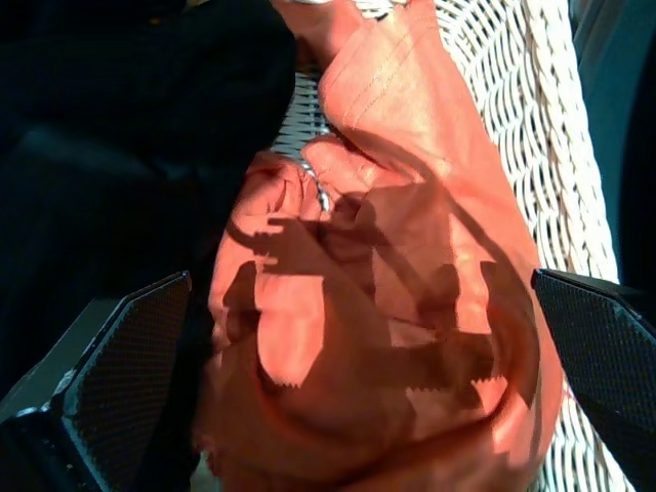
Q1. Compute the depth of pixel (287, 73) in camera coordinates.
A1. approx. 17.6 cm

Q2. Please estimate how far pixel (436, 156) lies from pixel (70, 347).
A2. approx. 14.1 cm

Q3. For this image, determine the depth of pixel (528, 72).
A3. approx. 16.5 cm

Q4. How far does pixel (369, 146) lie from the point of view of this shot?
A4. approx. 17.1 cm

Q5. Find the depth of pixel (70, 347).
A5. approx. 6.8 cm

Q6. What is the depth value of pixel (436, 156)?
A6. approx. 16.3 cm

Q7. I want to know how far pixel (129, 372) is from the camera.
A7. approx. 7.6 cm

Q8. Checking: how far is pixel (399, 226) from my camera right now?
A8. approx. 16.2 cm

